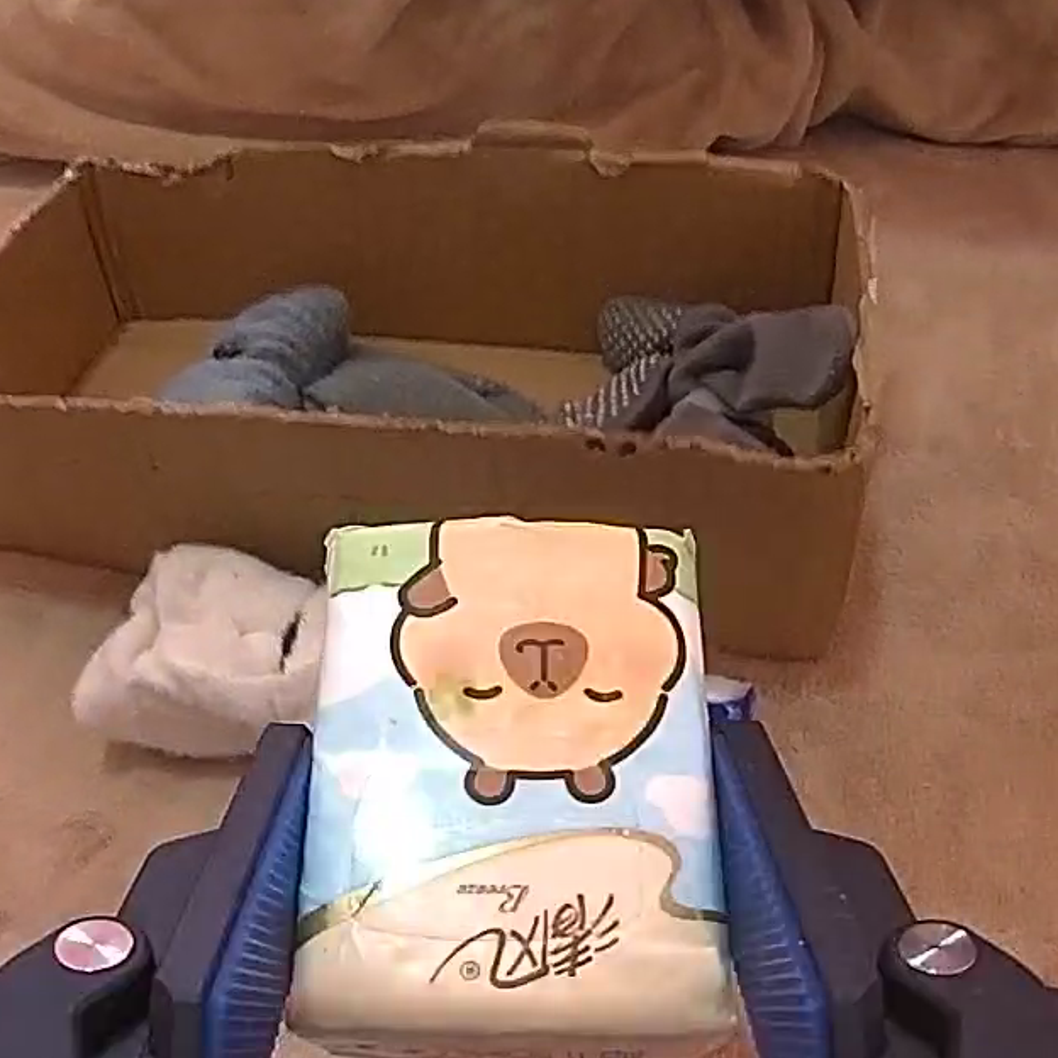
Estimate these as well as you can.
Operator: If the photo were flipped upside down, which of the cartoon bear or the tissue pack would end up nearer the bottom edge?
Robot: The cartoon bear.
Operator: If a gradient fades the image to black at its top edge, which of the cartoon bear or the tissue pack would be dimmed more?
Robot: The cartoon bear.
